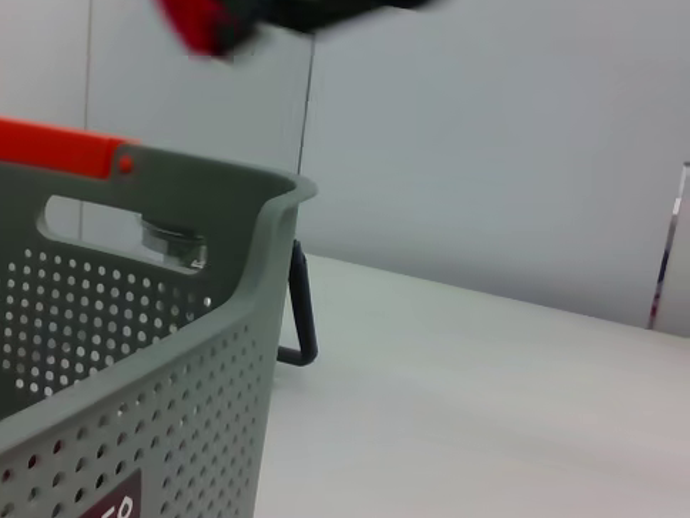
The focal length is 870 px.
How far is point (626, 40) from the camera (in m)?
0.855
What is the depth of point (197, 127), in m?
0.796
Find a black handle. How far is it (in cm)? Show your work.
Pixel: (301, 357)
Edges: (297, 241), (297, 366)
Size in pixels = 366 − 241 = 125 px
True size ≈ 9.3 cm
Depth = focal length × true size ÷ size in pixels = 870 × 9.3 ÷ 125 = 64.7 cm
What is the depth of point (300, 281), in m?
0.624
